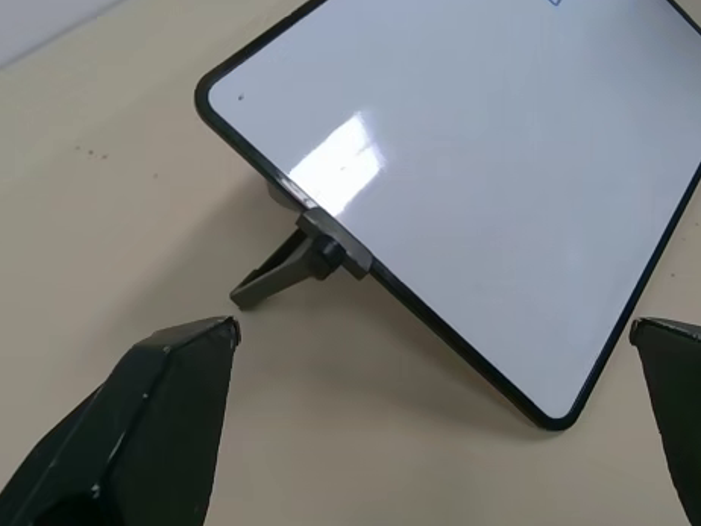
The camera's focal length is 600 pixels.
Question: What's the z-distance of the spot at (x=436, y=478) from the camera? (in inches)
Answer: Approx. 9.0 in

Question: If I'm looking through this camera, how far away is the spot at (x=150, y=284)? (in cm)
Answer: Approx. 33.0 cm

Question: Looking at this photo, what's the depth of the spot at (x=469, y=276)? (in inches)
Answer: Approx. 9.2 in

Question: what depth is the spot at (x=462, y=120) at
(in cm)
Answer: Approx. 25.9 cm

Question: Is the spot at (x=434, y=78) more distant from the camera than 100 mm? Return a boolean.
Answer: True

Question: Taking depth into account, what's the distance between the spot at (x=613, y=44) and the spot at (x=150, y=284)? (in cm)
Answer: Approx. 28.1 cm

